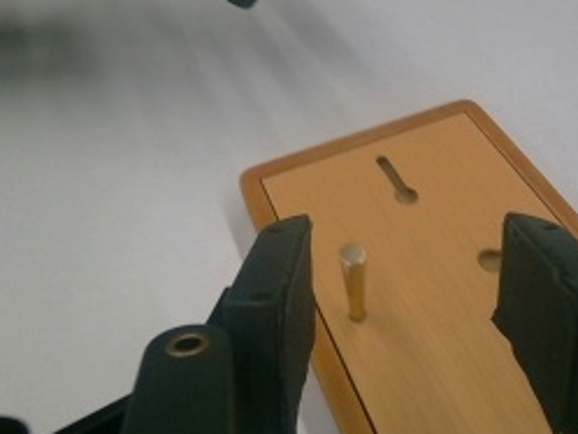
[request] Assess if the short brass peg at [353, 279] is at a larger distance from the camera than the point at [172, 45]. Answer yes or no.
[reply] No
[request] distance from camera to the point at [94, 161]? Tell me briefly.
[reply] Roughly 270 millimetres from the viewpoint.
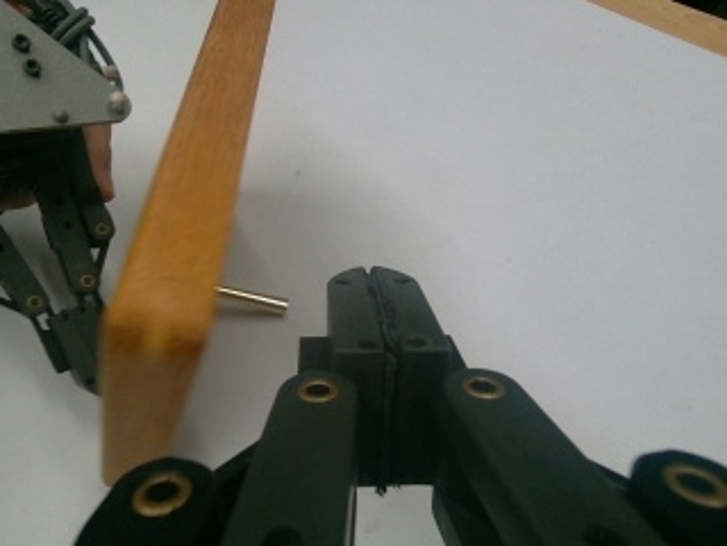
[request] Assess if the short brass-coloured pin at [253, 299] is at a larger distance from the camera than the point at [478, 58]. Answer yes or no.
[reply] No
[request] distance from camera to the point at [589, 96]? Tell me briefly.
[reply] Roughly 335 millimetres from the viewpoint.
